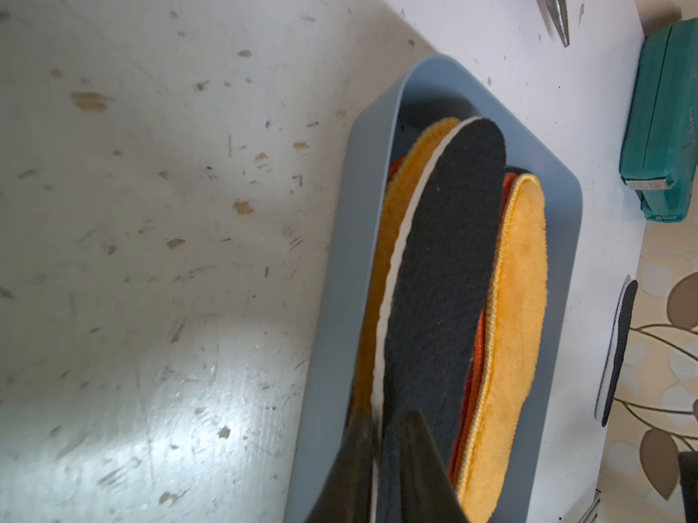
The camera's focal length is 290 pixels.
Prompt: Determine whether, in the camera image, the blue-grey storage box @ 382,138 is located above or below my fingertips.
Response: In the camera image, the blue-grey storage box @ 382,138 is above the fingertips.

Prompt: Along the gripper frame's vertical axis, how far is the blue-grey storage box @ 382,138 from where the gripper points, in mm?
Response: Go 78 millimeters up.

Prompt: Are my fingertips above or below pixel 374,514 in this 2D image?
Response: In the 2D image, the fingertips are above pixel 374,514.

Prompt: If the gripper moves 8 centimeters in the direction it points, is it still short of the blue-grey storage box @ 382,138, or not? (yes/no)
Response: no

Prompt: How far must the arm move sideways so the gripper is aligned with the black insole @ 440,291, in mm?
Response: Estimate: 21 millimeters to the right.

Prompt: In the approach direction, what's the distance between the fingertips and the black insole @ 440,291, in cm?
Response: About 3.9 centimeters along the axis.

